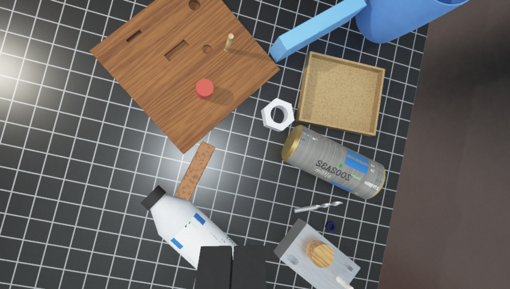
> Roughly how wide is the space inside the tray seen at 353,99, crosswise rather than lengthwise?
92 mm
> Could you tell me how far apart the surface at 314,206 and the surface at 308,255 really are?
71 mm
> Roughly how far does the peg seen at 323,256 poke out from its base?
23 mm
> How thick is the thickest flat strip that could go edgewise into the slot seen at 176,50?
10 mm
